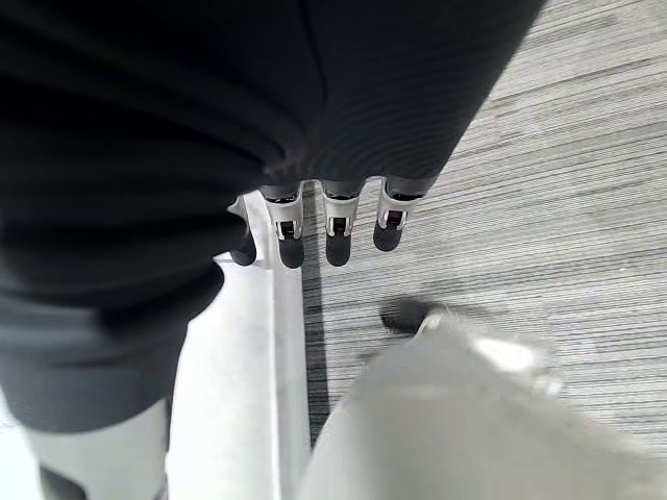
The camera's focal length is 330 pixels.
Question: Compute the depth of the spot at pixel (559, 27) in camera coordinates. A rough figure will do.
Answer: 60 centimeters

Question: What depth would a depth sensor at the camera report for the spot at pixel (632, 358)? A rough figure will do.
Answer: 51 centimeters

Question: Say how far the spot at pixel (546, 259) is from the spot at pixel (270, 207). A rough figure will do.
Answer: 60 centimeters

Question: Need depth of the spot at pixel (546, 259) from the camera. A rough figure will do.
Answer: 57 centimeters

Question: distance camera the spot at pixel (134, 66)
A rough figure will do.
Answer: 4 centimeters

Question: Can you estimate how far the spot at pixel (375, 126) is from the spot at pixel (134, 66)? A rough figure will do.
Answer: 4 centimeters

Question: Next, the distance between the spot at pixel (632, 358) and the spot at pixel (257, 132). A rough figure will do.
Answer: 70 centimeters

